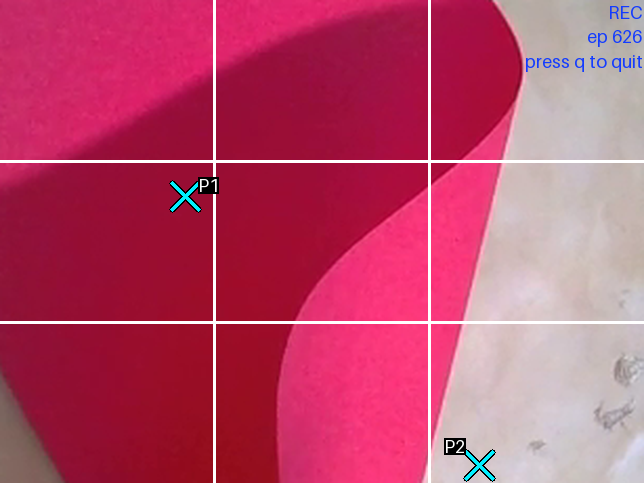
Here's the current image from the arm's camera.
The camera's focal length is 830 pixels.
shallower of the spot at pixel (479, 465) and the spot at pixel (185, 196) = The spot at pixel (185, 196).
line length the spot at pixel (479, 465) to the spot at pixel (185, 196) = 7.6 cm.
